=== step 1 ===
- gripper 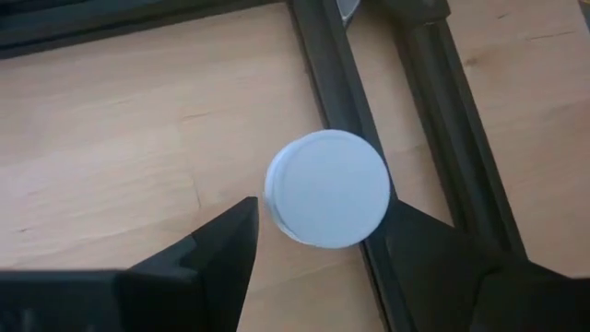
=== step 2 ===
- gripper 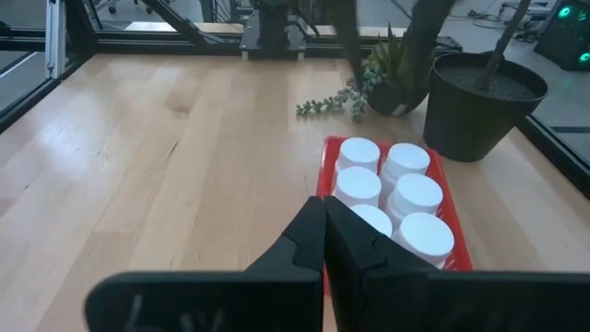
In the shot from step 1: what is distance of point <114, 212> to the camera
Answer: about 5.7 inches
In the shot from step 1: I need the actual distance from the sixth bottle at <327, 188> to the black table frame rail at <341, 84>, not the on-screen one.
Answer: about 3.0 inches
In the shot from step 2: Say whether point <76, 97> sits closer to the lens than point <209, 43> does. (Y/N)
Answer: Y
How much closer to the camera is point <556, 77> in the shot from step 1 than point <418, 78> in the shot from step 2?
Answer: 8.3 inches
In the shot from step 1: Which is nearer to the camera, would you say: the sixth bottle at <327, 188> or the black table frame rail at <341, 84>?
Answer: the sixth bottle
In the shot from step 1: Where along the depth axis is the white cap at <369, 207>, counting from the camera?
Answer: about 3.6 inches
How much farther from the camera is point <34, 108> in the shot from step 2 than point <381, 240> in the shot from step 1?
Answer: 11.3 inches
